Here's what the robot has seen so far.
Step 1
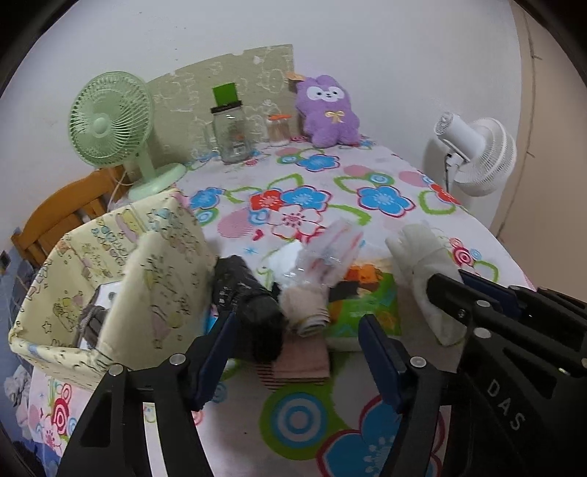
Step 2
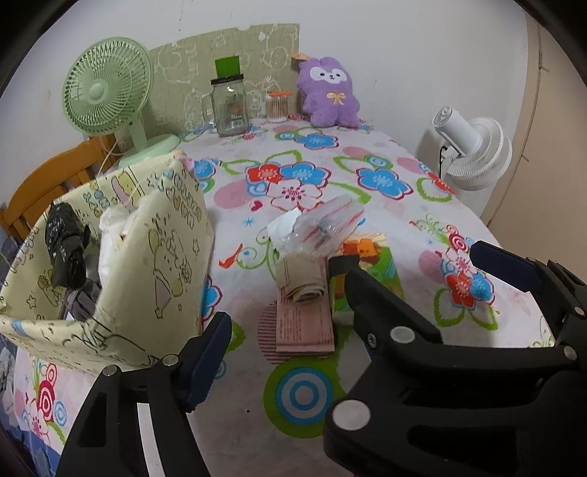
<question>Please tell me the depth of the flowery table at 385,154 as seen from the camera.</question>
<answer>35.5 centimeters from the camera.</answer>
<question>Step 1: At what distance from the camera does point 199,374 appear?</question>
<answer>Point 199,374 sits about 6.6 centimeters away.</answer>
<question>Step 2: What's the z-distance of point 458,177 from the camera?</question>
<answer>I'd say 54.2 centimeters.</answer>
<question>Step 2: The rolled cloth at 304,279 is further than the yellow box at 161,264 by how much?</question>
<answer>The rolled cloth at 304,279 sits 4.9 centimeters further back.</answer>
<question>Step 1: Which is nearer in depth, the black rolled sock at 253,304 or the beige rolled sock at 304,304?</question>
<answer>The black rolled sock is the nearer one.</answer>
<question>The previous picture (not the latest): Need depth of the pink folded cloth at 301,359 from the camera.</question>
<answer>It's 14.7 centimeters away.</answer>
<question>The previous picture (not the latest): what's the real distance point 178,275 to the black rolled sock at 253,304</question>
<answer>Around 6.1 centimeters, point to point.</answer>
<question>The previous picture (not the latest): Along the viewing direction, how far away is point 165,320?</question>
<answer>The depth is 11.7 centimeters.</answer>
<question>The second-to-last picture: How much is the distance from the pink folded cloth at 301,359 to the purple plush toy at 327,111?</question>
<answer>Close to 50.0 centimeters.</answer>
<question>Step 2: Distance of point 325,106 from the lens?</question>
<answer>Point 325,106 sits about 41.9 centimeters away.</answer>
